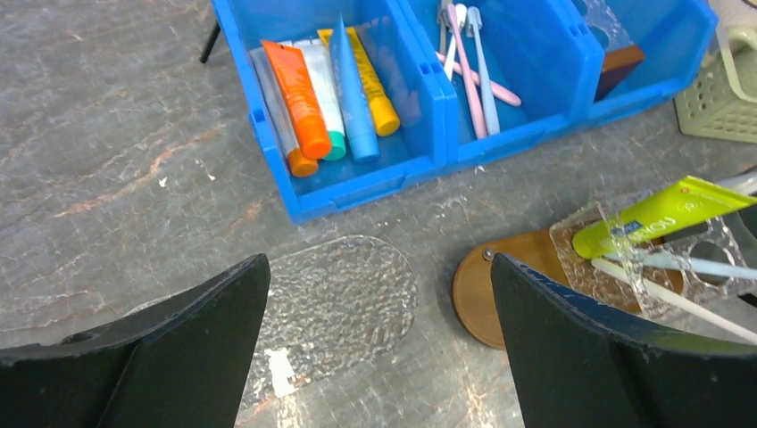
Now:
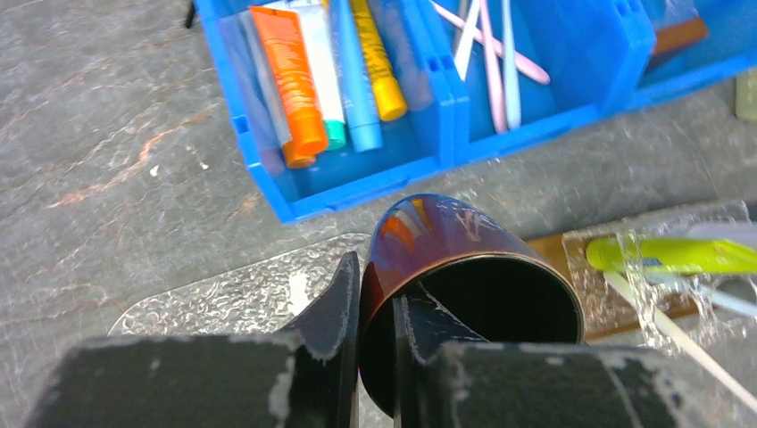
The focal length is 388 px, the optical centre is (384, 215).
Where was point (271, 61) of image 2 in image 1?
[281, 80]
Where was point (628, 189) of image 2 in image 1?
[601, 193]
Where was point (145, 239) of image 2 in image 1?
[148, 245]
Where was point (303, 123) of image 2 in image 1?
[310, 127]
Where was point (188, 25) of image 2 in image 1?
[203, 60]
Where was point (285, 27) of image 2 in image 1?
[291, 57]
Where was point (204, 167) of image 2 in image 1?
[212, 178]
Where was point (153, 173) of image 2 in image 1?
[161, 184]
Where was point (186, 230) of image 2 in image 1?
[190, 236]
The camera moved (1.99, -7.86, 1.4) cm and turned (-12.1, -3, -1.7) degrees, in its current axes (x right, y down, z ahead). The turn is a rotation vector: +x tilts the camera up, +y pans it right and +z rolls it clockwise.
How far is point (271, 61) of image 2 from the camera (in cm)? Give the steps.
Same point in image 1: (281, 80)
Lens distortion: small
With the camera's turn undone = (281, 80) rotated by (12.1, 3, 1.7) degrees = (299, -21)
Parallax in y = -21 - 61 = -82 px
Pixels from centre = -21 - 215 = -236 px
Depth = (focal length * move down - pixels from centre * move ahead) / parallax = (388 * (-7.86) - (-236) * 1.4) / (-82) = (-3049.68 - (-330.4)) / (-82) = -2719.28 / (-82) = 33.2 cm
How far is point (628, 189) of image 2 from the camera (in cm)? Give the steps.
Same point in image 1: (601, 193)
Lens distortion: small
With the camera's turn undone = (601, 193) rotated by (12.1, 3, 1.7) degrees = (638, 114)
Parallax in y = 114 - 189 = -75 px
Pixels from centre = 114 - 215 = -101 px
Depth = (focal length * move down - pixels from centre * move ahead) / parallax = (388 * (-7.86) - (-101) * 1.4) / (-75) = (-3049.68 - (-141.4)) / (-75) = -2908.28 / (-75) = 38.8 cm
